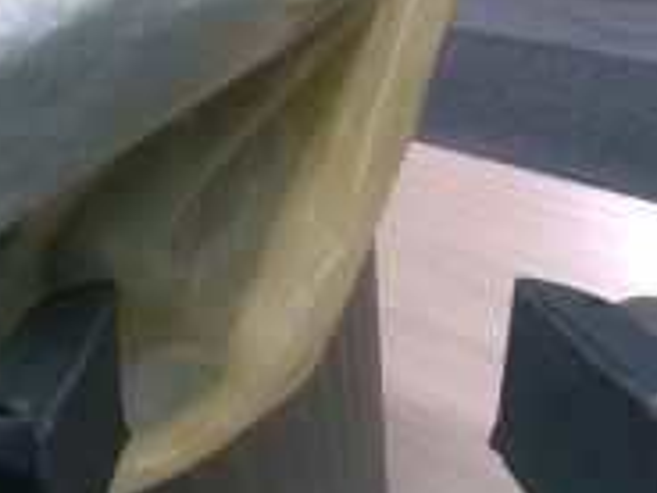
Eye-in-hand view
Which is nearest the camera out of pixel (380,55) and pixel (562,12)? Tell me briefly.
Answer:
It's pixel (380,55).
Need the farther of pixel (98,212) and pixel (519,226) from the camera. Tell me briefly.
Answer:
Farther: pixel (519,226)
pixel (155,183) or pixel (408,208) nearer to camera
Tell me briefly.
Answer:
Pixel (155,183) sits closer.
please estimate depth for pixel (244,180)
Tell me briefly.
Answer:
Pixel (244,180) sits about 13.4 cm away.
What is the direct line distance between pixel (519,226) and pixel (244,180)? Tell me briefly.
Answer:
~30.9 cm
